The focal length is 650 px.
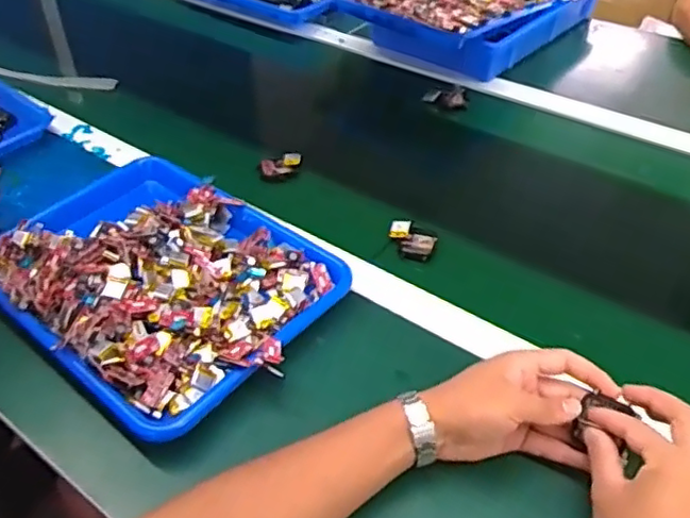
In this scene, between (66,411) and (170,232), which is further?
(66,411)

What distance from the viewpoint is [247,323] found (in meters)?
0.577

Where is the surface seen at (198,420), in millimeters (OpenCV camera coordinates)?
(-117, 129, 512)

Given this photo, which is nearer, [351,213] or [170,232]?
[170,232]

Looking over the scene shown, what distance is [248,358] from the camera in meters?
0.534

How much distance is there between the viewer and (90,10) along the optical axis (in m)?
1.530

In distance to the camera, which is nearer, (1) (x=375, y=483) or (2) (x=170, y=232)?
(1) (x=375, y=483)

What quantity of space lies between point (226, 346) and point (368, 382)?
127 mm

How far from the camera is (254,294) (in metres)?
0.609

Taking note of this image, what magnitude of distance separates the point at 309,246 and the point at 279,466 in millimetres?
254

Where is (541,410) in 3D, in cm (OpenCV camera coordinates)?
(14.1, 10.9, 47.3)

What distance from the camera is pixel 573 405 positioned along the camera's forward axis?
18.90 inches

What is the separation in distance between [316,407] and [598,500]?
228 mm

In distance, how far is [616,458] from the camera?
1.445 feet

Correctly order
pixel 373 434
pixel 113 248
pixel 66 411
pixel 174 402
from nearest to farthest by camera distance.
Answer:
pixel 373 434
pixel 174 402
pixel 113 248
pixel 66 411

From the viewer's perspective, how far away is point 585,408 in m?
0.479

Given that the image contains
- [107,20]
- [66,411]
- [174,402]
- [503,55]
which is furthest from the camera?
[107,20]

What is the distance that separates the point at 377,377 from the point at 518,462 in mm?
137

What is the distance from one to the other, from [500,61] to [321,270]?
0.460 meters

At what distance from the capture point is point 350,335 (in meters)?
0.590

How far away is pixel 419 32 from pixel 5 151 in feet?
1.801

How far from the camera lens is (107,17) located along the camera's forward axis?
1.570 metres

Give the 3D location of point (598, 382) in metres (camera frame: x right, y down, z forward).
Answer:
(0.183, 0.090, 0.480)
